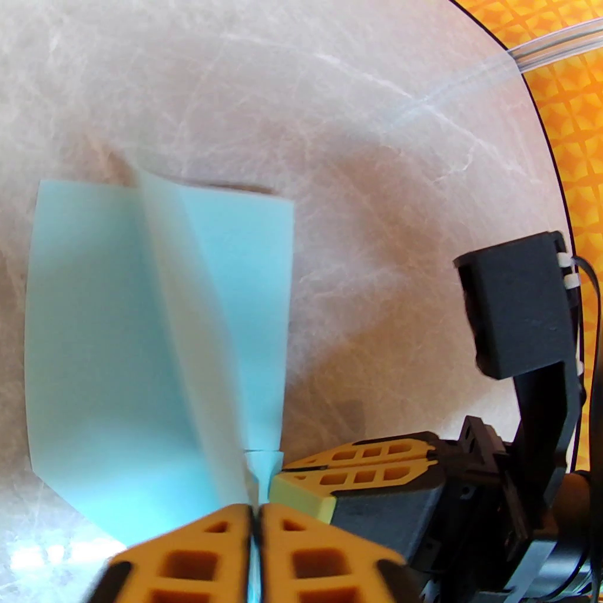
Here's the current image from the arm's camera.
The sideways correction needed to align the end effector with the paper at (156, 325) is 2.2 centimeters to the left.
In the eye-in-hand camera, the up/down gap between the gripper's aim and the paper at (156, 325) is 1.6 centimeters up.
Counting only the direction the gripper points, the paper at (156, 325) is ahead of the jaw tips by 6.2 centimeters.
